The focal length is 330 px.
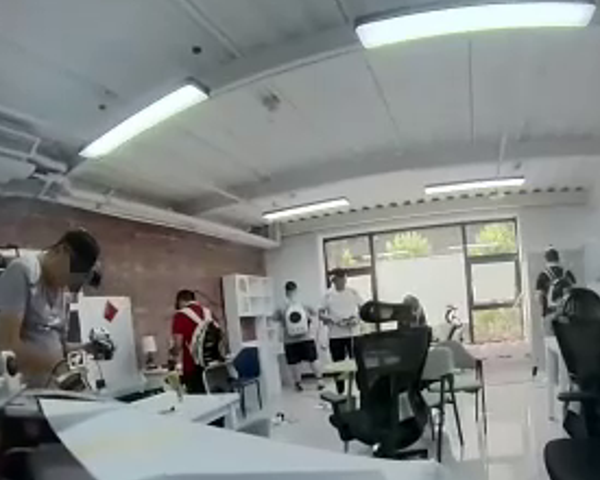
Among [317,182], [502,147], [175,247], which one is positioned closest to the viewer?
[502,147]

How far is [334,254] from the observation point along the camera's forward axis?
490.2 centimetres

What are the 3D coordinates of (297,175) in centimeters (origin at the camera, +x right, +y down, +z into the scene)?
(-3.9, -76.3, 422.5)

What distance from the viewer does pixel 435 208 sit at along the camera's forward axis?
444.9 centimetres

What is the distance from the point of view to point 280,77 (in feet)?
8.550

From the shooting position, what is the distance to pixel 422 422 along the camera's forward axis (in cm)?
159.9

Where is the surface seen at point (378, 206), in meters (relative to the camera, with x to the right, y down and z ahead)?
(1.079, -0.506, 4.768)

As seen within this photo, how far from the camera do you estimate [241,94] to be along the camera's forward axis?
280.5 centimetres

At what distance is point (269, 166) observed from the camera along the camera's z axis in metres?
4.077

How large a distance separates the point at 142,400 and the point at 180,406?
0.730 ft

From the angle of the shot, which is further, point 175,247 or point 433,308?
point 175,247

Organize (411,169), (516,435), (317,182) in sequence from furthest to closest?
(317,182) → (411,169) → (516,435)

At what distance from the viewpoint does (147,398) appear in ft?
4.247

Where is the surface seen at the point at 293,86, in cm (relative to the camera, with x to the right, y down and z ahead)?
(-10.3, -118.6, 270.2)

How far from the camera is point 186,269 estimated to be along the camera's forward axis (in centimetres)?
495.6

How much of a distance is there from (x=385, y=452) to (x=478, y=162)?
3.027m

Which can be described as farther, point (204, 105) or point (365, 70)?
point (204, 105)

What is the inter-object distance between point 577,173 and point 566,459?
13.282 feet

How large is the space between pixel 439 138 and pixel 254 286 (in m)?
3.429

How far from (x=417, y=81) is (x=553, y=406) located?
298.0 cm

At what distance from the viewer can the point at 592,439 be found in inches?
31.91

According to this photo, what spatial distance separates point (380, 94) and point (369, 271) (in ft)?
8.374

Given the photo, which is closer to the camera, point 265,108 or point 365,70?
point 365,70
